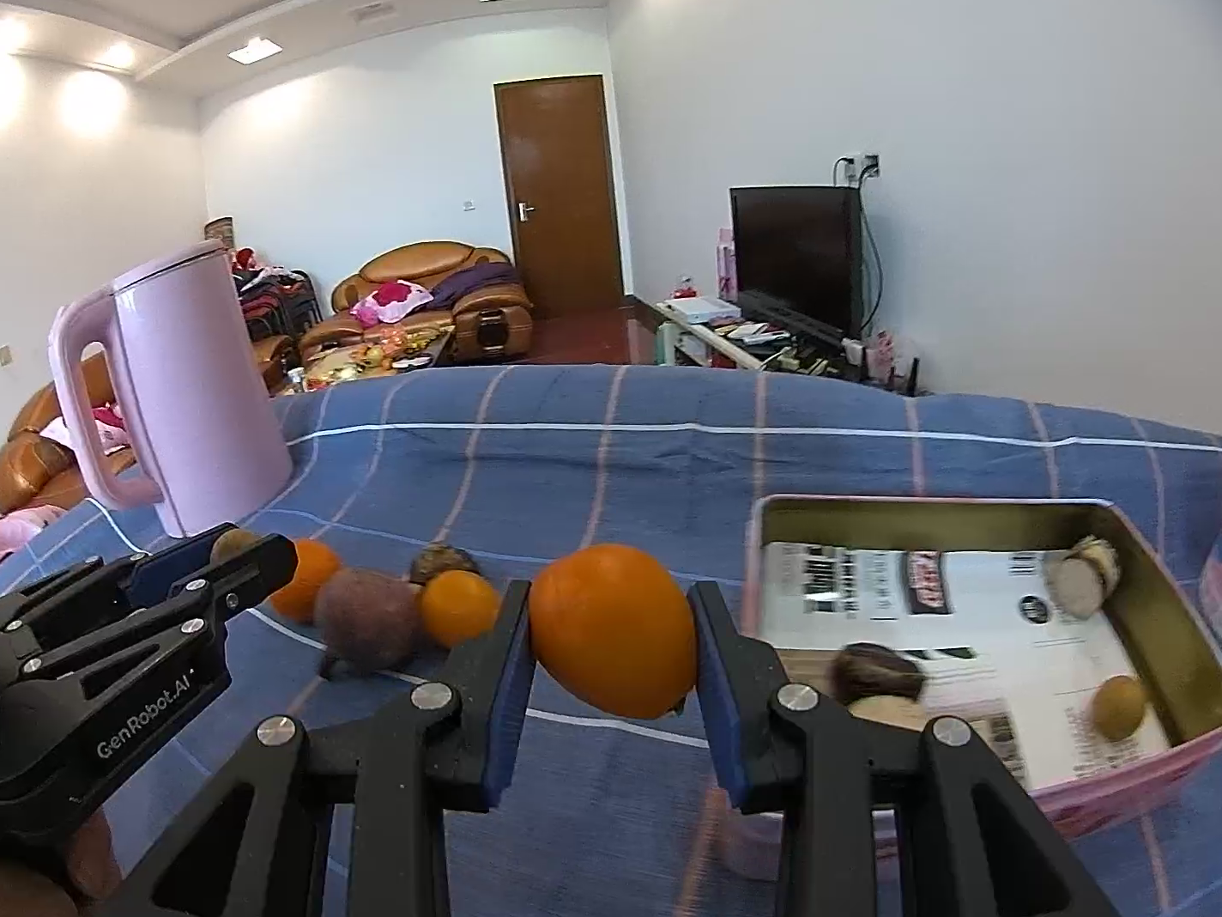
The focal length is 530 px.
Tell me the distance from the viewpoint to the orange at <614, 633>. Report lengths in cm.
about 9.8 cm
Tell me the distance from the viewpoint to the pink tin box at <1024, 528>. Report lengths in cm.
about 20.4 cm
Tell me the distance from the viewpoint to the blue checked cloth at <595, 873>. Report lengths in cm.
about 12.7 cm
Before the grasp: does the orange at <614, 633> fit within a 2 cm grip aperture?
no
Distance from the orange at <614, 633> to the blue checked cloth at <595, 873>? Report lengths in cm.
about 10.0 cm
